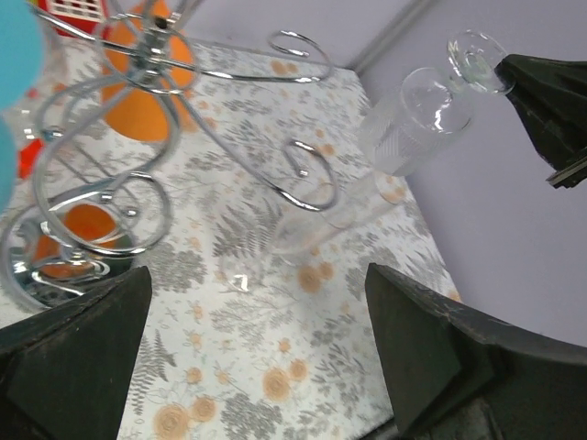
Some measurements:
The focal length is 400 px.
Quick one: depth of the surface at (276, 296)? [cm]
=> Around 57.7 centimetres.
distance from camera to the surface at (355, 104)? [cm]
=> Around 91.9 centimetres.
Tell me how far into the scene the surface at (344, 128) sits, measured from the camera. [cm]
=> Around 85.4 centimetres.
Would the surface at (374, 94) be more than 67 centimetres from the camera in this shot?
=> Yes.
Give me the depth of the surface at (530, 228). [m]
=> Around 0.757 metres.
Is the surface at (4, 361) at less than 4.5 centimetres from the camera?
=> No.
